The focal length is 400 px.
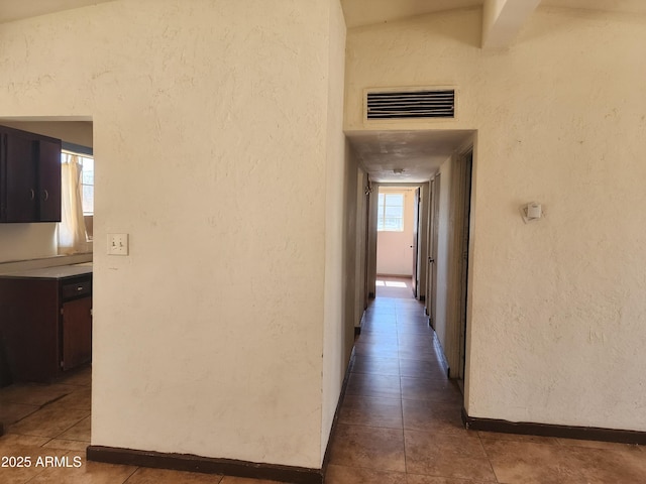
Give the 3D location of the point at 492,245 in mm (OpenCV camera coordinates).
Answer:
(1078, 23, 2531)

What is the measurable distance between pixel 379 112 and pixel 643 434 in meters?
2.62

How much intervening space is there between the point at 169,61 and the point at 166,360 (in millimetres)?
1610

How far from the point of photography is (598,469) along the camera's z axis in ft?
7.33

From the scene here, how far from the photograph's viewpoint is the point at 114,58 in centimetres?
215

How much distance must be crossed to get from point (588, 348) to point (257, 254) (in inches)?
84.4

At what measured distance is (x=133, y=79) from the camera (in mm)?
2135

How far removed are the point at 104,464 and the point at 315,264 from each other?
164 centimetres

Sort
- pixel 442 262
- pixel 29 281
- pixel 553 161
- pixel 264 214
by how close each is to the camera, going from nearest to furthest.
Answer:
1. pixel 264 214
2. pixel 553 161
3. pixel 29 281
4. pixel 442 262

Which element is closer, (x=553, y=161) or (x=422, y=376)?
(x=553, y=161)

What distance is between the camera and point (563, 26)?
2.41 metres

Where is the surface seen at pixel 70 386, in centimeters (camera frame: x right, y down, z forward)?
(-204, 117, 320)

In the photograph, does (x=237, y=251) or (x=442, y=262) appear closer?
(x=237, y=251)

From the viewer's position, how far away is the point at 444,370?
11.9 feet

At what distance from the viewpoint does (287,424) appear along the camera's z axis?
2078 millimetres

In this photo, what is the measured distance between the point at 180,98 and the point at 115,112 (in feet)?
1.25

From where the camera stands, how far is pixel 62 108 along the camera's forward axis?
2203mm

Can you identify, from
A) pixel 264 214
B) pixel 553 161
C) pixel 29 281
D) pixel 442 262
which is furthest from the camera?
pixel 442 262

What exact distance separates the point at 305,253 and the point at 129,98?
4.17 ft

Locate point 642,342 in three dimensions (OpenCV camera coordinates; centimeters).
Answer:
(198, 62, 247)

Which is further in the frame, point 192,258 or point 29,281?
point 29,281

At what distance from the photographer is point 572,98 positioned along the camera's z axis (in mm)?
2420

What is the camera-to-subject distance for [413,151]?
3.34m
